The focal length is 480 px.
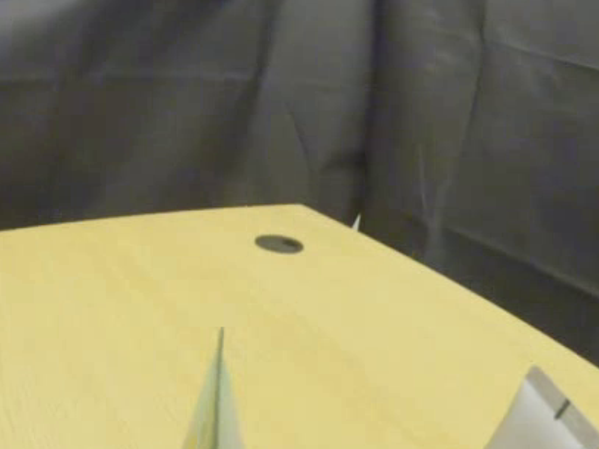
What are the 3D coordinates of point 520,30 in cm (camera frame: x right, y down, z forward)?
(44.8, -45.3, 78.2)

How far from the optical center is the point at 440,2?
2.830 feet

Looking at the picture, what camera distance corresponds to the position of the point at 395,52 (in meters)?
0.951

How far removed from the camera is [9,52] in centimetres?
60.0

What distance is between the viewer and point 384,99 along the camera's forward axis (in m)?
0.975

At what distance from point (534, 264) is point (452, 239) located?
0.558 ft

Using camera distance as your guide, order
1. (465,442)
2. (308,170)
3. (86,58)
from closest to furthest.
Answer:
(465,442), (86,58), (308,170)

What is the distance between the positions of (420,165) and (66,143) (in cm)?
64.5

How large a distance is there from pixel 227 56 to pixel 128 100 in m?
0.213

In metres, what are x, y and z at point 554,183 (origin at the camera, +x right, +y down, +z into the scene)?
(0.458, -0.108, 0.760)

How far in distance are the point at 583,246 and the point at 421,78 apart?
0.469 metres

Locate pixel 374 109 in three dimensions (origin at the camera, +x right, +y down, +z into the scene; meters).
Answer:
(0.169, -0.287, 0.997)

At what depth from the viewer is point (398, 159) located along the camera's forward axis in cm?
94.6

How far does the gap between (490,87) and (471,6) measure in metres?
0.202

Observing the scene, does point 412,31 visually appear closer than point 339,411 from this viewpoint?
No

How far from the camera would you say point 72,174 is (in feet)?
2.310

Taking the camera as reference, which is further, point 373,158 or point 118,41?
point 373,158

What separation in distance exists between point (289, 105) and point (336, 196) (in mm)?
234

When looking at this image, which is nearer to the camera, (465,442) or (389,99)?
(465,442)

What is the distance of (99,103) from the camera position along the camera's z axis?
2.324 feet

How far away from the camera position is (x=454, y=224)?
0.877 metres

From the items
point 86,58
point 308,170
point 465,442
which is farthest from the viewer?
point 308,170

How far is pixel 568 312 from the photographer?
732mm
